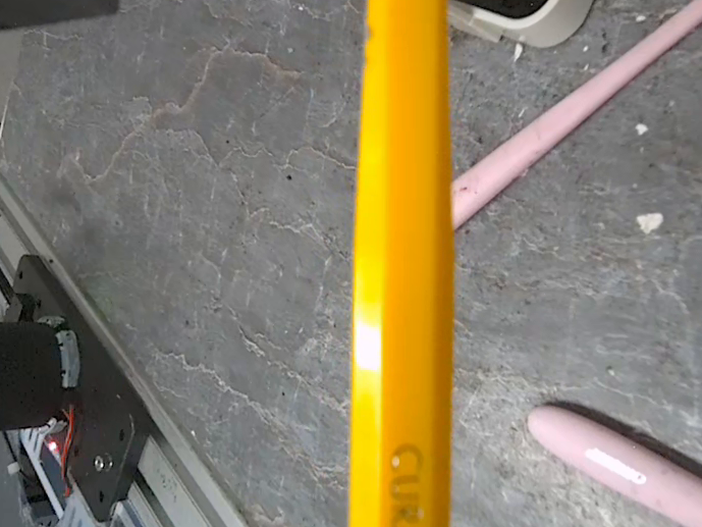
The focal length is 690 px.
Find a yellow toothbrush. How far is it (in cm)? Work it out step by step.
Pixel: (405, 239)
Opposite edges: (354, 305), (452, 306)
Span in the image = √((452 − 354)² + (306 − 305)²) = 98 px
Physical span ≈ 1.0 cm
Depth = focal length × physical span ÷ span in the image = 690 × 1.0 ÷ 98 = 7.0 cm
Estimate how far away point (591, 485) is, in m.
0.217
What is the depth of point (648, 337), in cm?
20.9
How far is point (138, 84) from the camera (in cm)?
42.4
